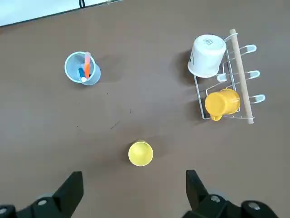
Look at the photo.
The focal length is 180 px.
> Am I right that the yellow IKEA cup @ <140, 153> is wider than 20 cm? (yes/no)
no
